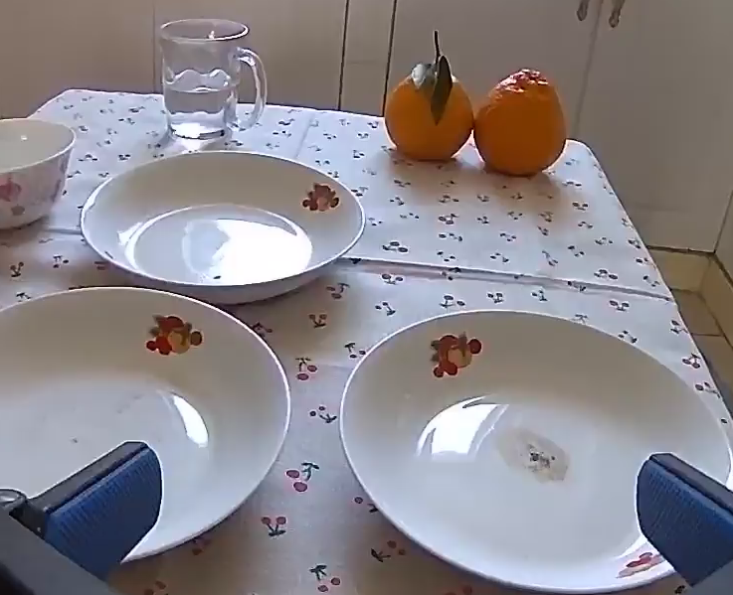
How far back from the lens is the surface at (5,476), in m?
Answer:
~0.295 meters
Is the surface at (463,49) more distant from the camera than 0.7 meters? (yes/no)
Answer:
yes
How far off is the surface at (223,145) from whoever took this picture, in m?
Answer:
~0.643 meters
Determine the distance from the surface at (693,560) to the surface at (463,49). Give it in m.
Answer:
~1.328 meters
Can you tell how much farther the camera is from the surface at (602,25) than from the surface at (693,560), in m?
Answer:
~1.172 meters
